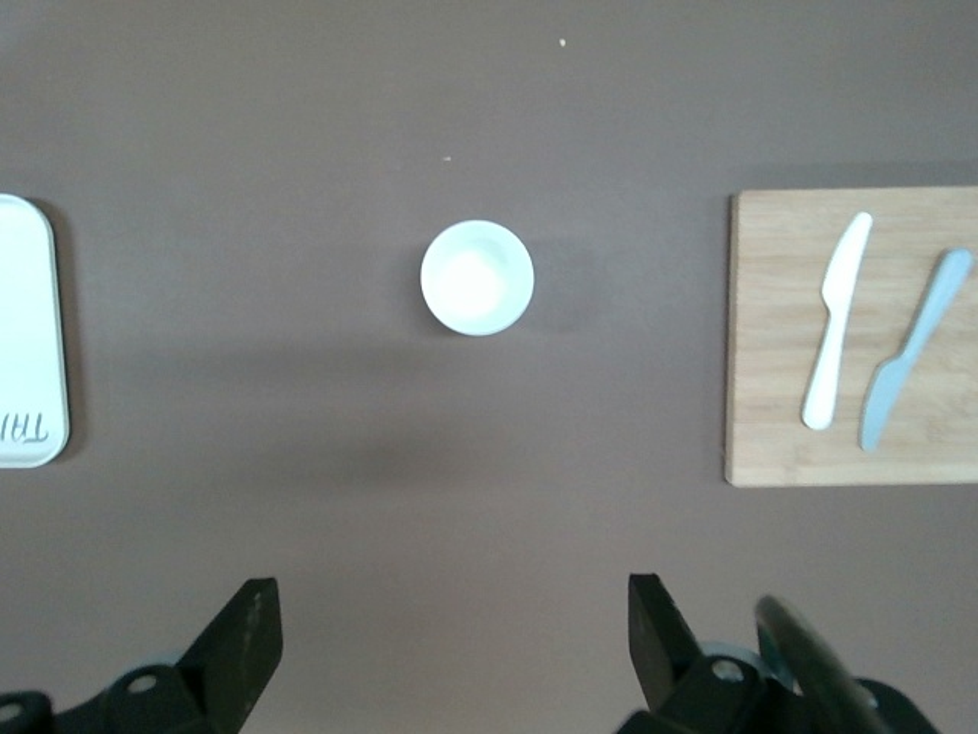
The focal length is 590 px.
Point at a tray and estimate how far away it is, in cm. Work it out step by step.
Location: (26, 329)
Edges: (35, 207), (35, 467)
Size in pixels = 467 - 207 = 260 px
Physical size ≈ 21.4 cm
Depth = focal length × physical size / size in pixels = 590 × 21.4 / 260 = 48.6 cm
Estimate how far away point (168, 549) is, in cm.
50.6
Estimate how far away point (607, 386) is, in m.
0.489
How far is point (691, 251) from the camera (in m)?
0.476
